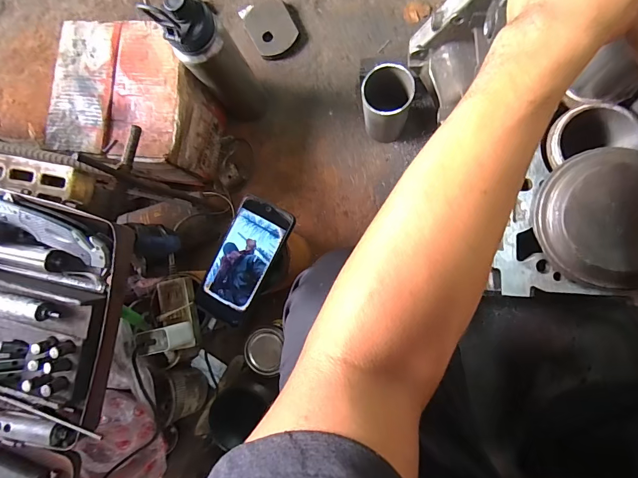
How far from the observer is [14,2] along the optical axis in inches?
31.62

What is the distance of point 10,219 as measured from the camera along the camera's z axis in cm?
33.1

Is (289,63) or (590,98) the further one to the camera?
(289,63)

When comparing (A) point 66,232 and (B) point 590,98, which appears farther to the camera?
(B) point 590,98

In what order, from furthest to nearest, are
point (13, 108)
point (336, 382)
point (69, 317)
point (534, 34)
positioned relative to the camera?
point (13, 108) > point (69, 317) > point (534, 34) > point (336, 382)

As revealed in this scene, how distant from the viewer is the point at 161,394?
1.996 ft

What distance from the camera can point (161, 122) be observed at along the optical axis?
1.842ft

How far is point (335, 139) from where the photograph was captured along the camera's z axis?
2.233ft

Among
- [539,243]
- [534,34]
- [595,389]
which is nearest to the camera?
[534,34]

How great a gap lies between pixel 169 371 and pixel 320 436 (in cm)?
56.2

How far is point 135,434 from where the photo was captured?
0.574m

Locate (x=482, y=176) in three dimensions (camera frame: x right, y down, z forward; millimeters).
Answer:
(92, -35, 203)

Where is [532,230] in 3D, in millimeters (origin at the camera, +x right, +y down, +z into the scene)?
(210, -8, 356)

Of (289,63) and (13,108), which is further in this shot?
(13,108)

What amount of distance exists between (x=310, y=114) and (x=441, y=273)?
56.3cm

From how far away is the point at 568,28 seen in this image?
204 mm

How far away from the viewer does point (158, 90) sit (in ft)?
1.811

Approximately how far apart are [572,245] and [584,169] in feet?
0.237

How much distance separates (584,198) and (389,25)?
0.512 meters

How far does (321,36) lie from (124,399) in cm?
74.8

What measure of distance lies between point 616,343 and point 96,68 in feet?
2.961

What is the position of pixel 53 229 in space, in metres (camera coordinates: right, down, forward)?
(-0.237, -0.008, 0.323)

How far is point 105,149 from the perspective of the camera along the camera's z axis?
563 millimetres
